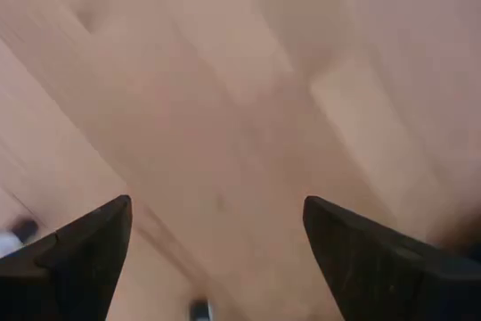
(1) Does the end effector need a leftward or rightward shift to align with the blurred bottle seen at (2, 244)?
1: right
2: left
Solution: 2
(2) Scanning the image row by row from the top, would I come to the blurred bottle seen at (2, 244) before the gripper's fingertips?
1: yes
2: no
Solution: 2
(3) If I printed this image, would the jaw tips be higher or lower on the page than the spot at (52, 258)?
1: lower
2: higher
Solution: 2
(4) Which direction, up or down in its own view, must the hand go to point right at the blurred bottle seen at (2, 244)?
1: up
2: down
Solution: 2
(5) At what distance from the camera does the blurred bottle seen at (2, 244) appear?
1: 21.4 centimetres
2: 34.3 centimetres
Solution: 1
